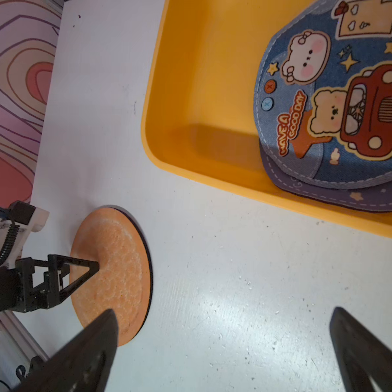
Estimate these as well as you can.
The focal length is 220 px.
Q1. teleop check: sideways distance from claw to the blue cartoon coaster at (364, 95)?
A1. 0.119 m right

Q2. Is the yellow storage box at (194, 111) on the left or right of the gripper as seen in the photo?
A2. left

Q3. Check the wrist cam and decide if the hand goes up or down to aim at the blue cartoon coaster at (364, 95).
A3. up

